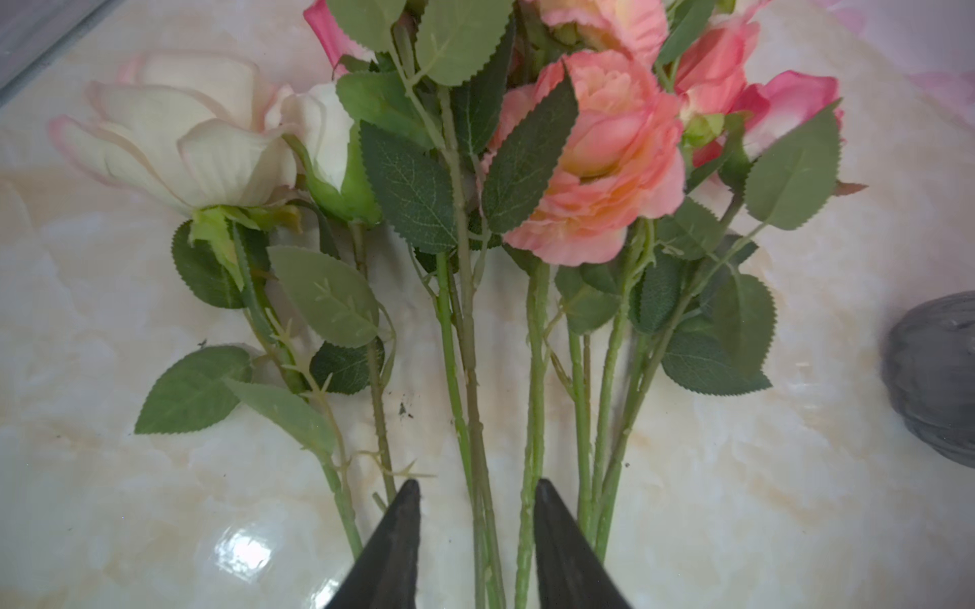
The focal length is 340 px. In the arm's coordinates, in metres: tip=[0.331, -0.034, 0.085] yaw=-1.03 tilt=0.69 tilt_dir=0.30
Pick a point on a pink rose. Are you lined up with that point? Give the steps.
Pink rose: at (617, 178)
Spot straight below the gripper: (440, 448)
Gap right in the picture ≈ 0.046 m
Gap up in the picture ≈ 0.090 m
Picture right, in the arm's axes = (cos(yaw), sin(yaw)) = (cos(-1.03), sin(-1.03)) = (0.515, -0.857)
Picture up, in the arm's axes = (-sin(yaw), cos(yaw)) = (0.857, 0.515)
Move = gap right × picture right + gap up × picture up = 0.046 × (0.515, -0.857) + 0.090 × (0.857, 0.515) = (0.101, 0.007) m
New position = tip + move = (0.331, -0.034) + (0.101, 0.007) = (0.432, -0.027) m
Distance to move = √(0.101² + 0.007²) = 0.101 m
Lined up (within 0.02 m)? 0.101 ≥ 0.02, so no
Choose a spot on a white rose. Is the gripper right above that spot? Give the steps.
White rose: at (181, 140)
Spot straight below the gripper: (440, 448)
Gap right in the picture ≈ -0.097 m
Gap up in the picture ≈ 0.107 m
Picture right, in the arm's axes = (cos(yaw), sin(yaw)) = (cos(-1.03), sin(-1.03)) = (0.515, -0.857)
Picture up, in the arm's axes = (-sin(yaw), cos(yaw)) = (0.857, 0.515)
Move = gap right × picture right + gap up × picture up = -0.097 × (0.515, -0.857) + 0.107 × (0.857, 0.515) = (0.042, 0.138) m
New position = tip + move = (0.331, -0.034) + (0.042, 0.138) = (0.373, 0.104) m
Distance to move = √(0.042² + 0.138²) = 0.144 m
Lined up (within 0.02 m)? 0.144 ≥ 0.02, so no
